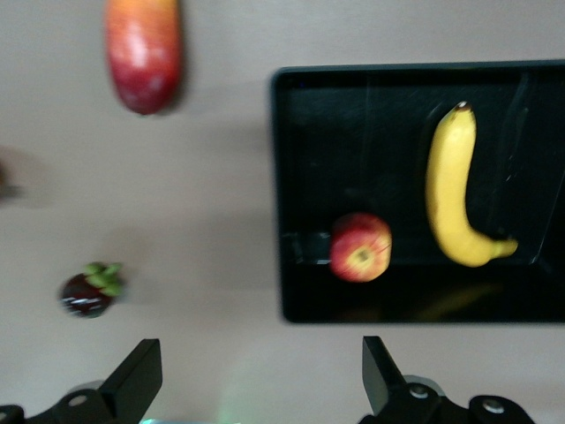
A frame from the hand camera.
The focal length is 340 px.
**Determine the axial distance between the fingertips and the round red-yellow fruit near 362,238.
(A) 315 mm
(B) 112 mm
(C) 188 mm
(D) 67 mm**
C

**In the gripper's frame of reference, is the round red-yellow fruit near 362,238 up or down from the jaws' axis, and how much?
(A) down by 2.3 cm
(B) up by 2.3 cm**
B

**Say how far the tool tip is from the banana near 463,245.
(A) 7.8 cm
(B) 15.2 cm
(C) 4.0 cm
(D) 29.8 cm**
D

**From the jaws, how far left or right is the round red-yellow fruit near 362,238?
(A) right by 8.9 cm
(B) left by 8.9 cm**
A

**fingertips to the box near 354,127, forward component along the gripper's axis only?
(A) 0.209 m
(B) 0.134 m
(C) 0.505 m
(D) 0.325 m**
A

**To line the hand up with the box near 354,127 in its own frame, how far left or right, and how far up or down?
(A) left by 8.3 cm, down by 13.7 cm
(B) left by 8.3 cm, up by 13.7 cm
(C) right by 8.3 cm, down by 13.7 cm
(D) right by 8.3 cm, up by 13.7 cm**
D

